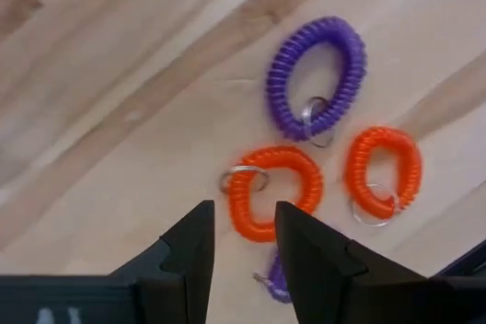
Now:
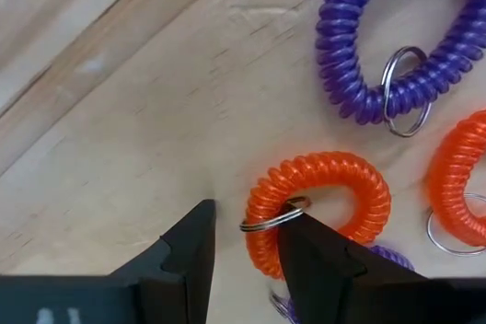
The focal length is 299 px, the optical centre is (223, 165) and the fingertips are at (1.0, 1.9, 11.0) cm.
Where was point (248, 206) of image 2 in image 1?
[235, 195]
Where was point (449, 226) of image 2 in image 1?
[364, 206]
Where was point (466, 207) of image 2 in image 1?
[370, 192]
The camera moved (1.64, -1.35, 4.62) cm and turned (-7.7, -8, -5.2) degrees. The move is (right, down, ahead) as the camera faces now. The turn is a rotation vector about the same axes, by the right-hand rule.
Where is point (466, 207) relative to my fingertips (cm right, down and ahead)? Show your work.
Same point in image 1: (370, 192)
Lens distortion: small
Corrected for the turn = (370, 192) rotated by (7.7, 8, 5.2) degrees = (423, 169)
Shift in x = 423 − 466 = -43 px
Pixels from centre = 423 − 223 = 200 px
Depth = (focal length × move right − pixels from centre × move ahead) / shift = (299 × 1.64 − 200 × 4.62) / (-43) = (490.36 − 924) / (-43) = -433.64 / (-43) = 10.1 cm
Right of the camera = (x − centre x) × depth / focal length = (466 − 223) × 10.1 / 299 = 8.2 cm
Down from the camera = (y − centre y) × depth / focal length = (207 − 165) × 10.1 / 299 = 1.4 cm
Offset = (right, down, depth) − fingertips = (8.2, 1.4, 10.1) − (1.0, 1.9, 11.0) = (7.2, -0.5, -0.9) cm
Would the fingertips close on that exact spot? no
